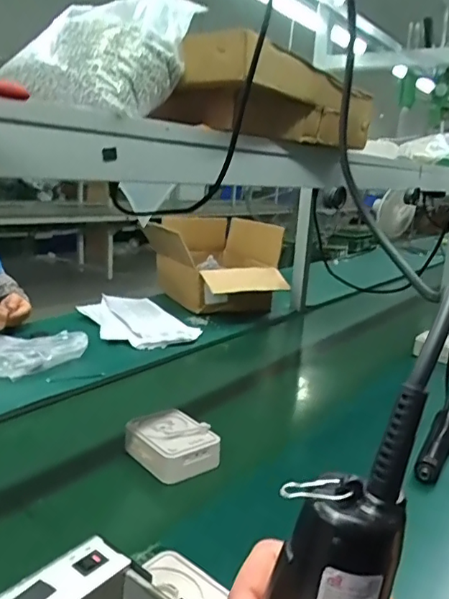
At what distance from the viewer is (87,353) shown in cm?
115.8

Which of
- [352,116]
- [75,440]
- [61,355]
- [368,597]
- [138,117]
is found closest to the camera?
[368,597]

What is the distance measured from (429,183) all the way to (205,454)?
2.581ft

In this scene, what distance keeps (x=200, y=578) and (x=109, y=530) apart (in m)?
0.246

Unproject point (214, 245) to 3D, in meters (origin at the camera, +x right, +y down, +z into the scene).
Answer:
(-0.036, -0.194, 1.927)

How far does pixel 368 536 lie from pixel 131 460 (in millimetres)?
672

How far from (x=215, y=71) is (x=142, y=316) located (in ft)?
3.123

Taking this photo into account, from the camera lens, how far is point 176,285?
5.448ft

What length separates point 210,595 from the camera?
0.494 m

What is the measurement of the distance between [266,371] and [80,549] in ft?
2.525

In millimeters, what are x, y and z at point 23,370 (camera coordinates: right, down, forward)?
(-379, 134, 1020)

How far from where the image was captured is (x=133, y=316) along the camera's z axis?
140.5 cm

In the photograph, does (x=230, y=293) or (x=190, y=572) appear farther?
(x=230, y=293)

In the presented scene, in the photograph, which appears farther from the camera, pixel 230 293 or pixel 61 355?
pixel 230 293

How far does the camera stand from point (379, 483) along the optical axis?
0.633 ft

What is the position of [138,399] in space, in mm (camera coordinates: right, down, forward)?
(-173, 201, 1086)

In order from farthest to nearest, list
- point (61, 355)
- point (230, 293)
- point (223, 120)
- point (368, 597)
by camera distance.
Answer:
point (230, 293) > point (61, 355) > point (223, 120) > point (368, 597)

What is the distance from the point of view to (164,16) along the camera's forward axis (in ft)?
1.754

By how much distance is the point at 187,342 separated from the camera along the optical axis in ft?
4.200

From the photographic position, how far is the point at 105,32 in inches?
18.77

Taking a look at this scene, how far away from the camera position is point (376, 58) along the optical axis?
56.56 inches

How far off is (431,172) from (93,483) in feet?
3.045

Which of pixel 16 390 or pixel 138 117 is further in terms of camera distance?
pixel 16 390
